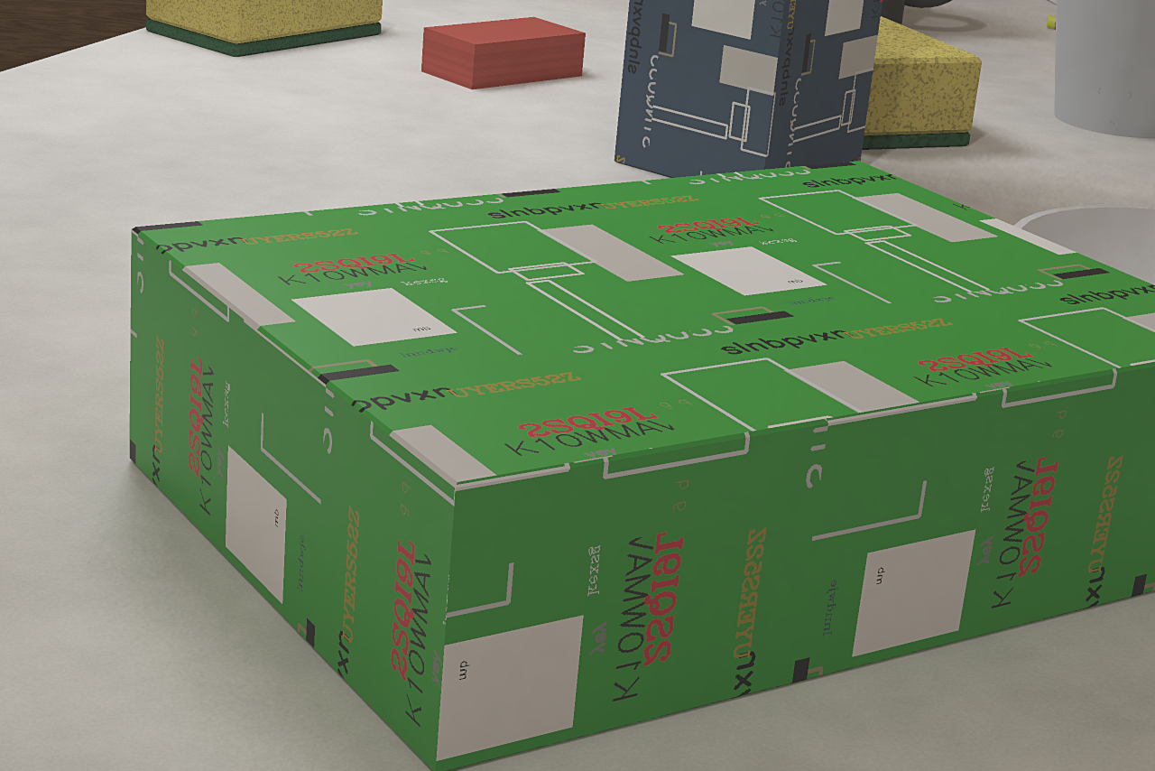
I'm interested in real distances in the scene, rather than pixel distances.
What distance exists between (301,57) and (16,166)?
23.0 centimetres

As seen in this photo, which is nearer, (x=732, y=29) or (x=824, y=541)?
(x=824, y=541)

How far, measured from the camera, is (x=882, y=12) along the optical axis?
1.129 meters

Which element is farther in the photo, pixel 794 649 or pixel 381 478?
pixel 794 649

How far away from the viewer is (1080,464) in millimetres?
484

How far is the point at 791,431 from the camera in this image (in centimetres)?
43.1

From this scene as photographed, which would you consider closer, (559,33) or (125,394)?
(125,394)

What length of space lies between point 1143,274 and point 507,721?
1.343 ft

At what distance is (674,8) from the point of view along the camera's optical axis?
0.815 meters

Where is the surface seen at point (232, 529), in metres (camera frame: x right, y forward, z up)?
(-0.080, 0.485, -0.033)

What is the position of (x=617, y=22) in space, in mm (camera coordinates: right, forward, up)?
(21, 1117, 194)

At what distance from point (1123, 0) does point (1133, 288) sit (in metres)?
0.441

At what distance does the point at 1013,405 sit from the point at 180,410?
0.644 ft

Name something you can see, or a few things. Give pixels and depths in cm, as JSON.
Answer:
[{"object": "block", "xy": [503, 52], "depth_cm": 95.2}]

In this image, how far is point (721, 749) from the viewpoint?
430 mm

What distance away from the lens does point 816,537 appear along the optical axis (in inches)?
17.54

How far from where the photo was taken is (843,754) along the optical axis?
0.433 metres

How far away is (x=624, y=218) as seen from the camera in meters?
0.558
